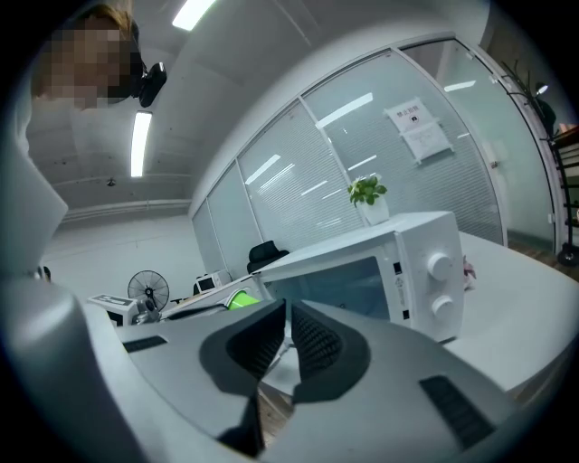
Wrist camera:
Q: Depth estimate for the spot at (252, 242), please. [m] A rough figure will do.
A: around 1.7 meters
Q: How far is the spot at (327, 257) from me, looking through this camera (m)? A rough figure will do.
A: around 0.3 meters
Q: Compute the depth of the spot at (263, 108) in camera coordinates. [m] A rough figure will do.
A: around 1.3 meters
Q: Compare the depth of the spot at (179, 146) and the microwave located at (398, 263). Which is farther?
A: the spot at (179, 146)
